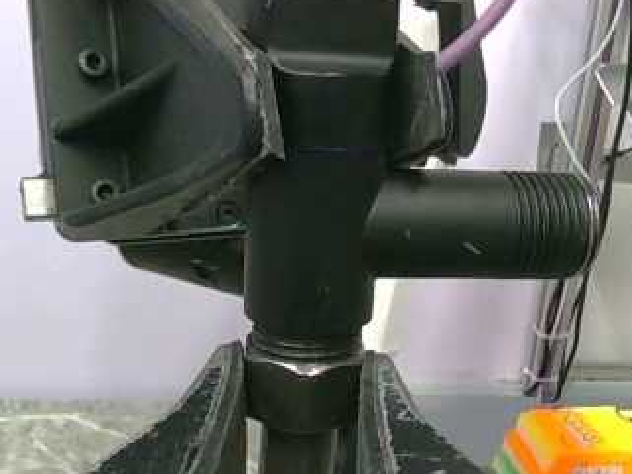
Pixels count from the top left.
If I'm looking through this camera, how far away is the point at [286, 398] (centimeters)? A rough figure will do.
11 centimeters

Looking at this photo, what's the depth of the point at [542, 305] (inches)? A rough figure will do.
33 inches

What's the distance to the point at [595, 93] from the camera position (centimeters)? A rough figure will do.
74 centimeters

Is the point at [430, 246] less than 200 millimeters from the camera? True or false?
true

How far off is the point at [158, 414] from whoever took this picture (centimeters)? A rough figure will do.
81 centimeters

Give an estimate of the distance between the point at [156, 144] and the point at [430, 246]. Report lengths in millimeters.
64 millimeters

